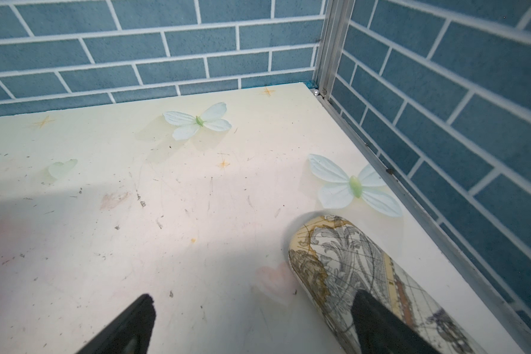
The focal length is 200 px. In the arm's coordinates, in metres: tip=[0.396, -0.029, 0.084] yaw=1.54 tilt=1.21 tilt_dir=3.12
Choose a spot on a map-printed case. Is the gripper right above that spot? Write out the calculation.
Map-printed case: pixel (345, 263)
Where the gripper would land: (250, 332)
Offset right in the image ≈ 0.069 m
Offset up in the image ≈ 0.033 m
Image right, in the arm's axes = (cos(yaw), sin(yaw)) = (cos(1.54), sin(1.54)) = (0.031, 1.000)
Image up, in the arm's axes = (-sin(yaw), cos(yaw)) = (-1.000, 0.031)
Move = offset right × image right + offset up × image up = 0.069 × (0.031, 1.000) + 0.033 × (-1.000, 0.031) = (-0.031, 0.070) m
Target = tip + move = (0.396, -0.029) + (-0.031, 0.070) = (0.365, 0.041) m
Distance to move = √((-0.031)² + 0.070²) = 0.077 m
Lined up (within 0.02 m)? 0.077 ≥ 0.02, so no
